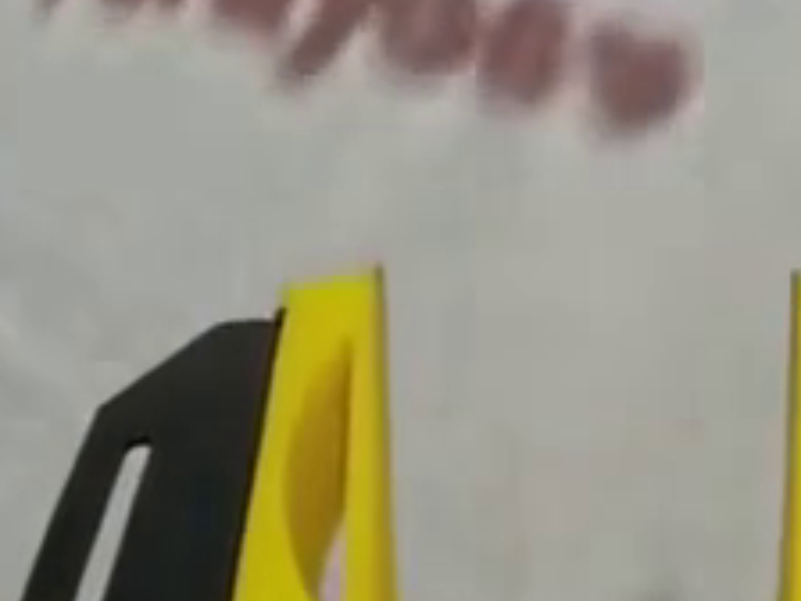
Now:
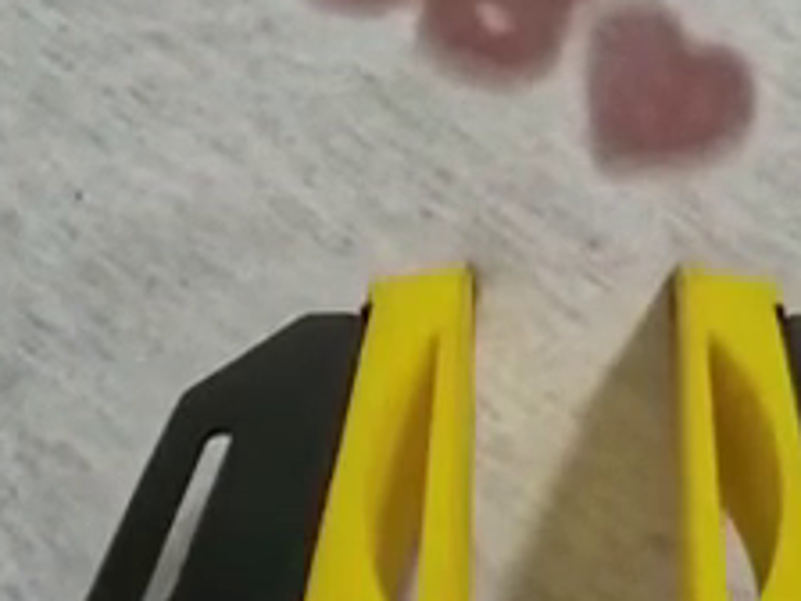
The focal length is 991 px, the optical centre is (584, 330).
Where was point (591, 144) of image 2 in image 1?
[604, 146]
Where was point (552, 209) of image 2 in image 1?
[598, 174]
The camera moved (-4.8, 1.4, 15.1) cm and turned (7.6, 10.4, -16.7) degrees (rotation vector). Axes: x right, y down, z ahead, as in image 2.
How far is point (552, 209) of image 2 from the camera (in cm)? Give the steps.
Same point in image 1: (598, 174)
Lens distortion: small
Corrected for the turn = (598, 174) rotated by (-7.6, -10.4, 16.7) degrees = (445, 289)
Shift in x = 445 - 552 = -107 px
Pixels from centre = 445 - 584 = -139 px
Depth = (focal length × move right - pixels from centre × move ahead) / shift = (991 × (-4.8) - (-139) × 15.1) / (-107) = (-4756.8 - (-2098.9)) / (-107) = -2657.9 / (-107) = 24.8 cm
